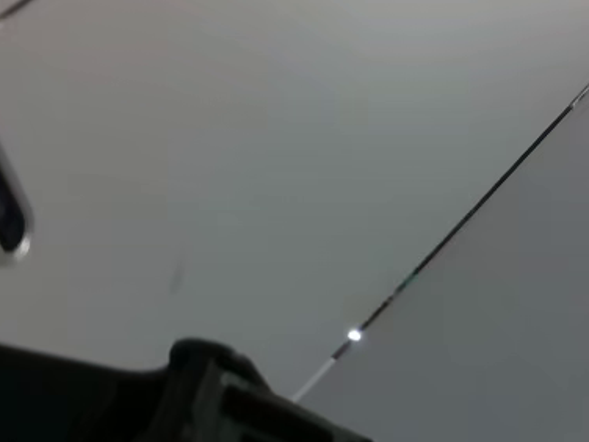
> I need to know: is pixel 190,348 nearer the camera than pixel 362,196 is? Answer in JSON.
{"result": true}
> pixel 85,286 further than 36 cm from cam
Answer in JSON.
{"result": true}
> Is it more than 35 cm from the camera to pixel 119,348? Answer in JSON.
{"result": true}
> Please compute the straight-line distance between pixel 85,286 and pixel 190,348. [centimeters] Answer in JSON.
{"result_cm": 57.6}
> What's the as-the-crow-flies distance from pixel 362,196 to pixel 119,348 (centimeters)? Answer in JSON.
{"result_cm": 25.0}
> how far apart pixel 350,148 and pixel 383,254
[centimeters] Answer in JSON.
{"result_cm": 10.2}
